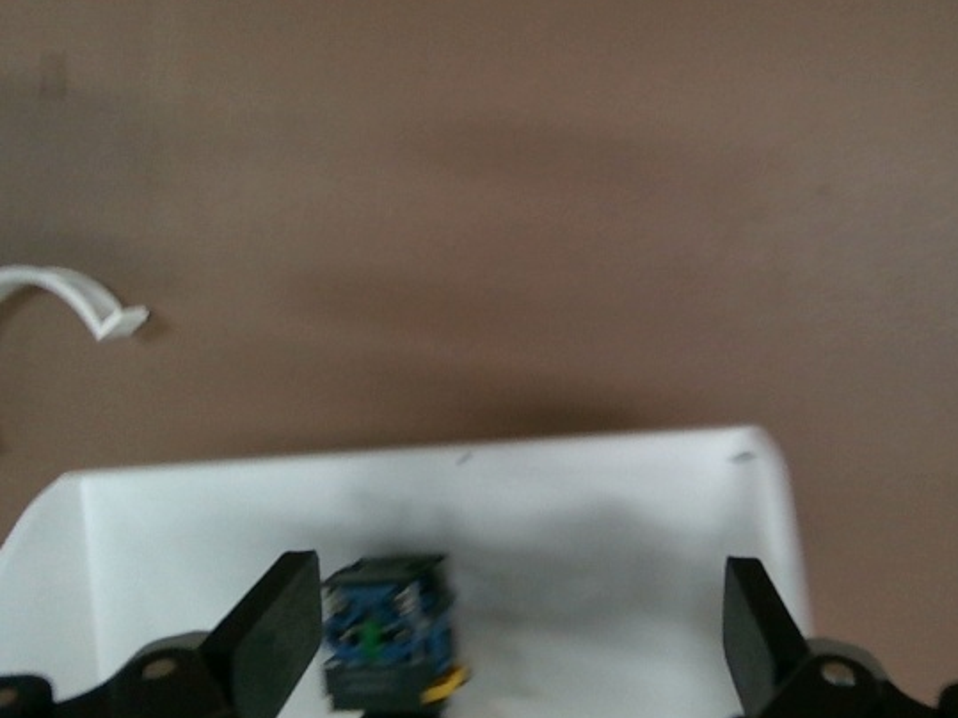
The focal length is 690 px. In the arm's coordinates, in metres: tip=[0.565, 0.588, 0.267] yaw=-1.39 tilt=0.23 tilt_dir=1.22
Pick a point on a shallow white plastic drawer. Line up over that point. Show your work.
Shallow white plastic drawer: pixel (606, 546)
Spot straight below the gripper: (575, 501)
Gap right in the picture ≈ 0.009 m
Gap up in the picture ≈ -0.016 m
Picture right, in the arm's axes = (cos(yaw), sin(yaw)) = (cos(-1.39), sin(-1.39)) = (0.180, -0.984)
Picture up, in the arm's axes = (-sin(yaw), cos(yaw)) = (0.984, 0.180)
Move = gap right × picture right + gap up × picture up = 0.009 × (0.180, -0.984) + (-0.016) × (0.984, 0.180) = (-0.014, -0.012) m
Goal = tip + move = (0.565, 0.588) + (-0.014, -0.012) = (0.551, 0.576) m
Distance to move = √((-0.014)² + (-0.012)²) = 0.018 m
Lined up before moving (within 0.02 m)? 0.018 < 0.02, so yes
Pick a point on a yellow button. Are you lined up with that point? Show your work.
Yellow button: pixel (390, 626)
Spot straight below the gripper: (575, 501)
Gap right in the picture ≈ -0.059 m
Gap up in the picture ≈ -0.040 m
Picture right, in the arm's axes = (cos(yaw), sin(yaw)) = (cos(-1.39), sin(-1.39)) = (0.180, -0.984)
Picture up, in the arm's axes = (-sin(yaw), cos(yaw)) = (0.984, 0.180)
Move = gap right × picture right + gap up × picture up = -0.059 × (0.180, -0.984) + (-0.040) × (0.984, 0.180) = (-0.050, 0.051) m
Goal = tip + move = (0.565, 0.588) + (-0.050, 0.051) = (0.515, 0.639) m
Distance to move = √((-0.050)² + 0.051²) = 0.071 m
Lined up (within 0.02 m)? 0.071 ≥ 0.02, so no
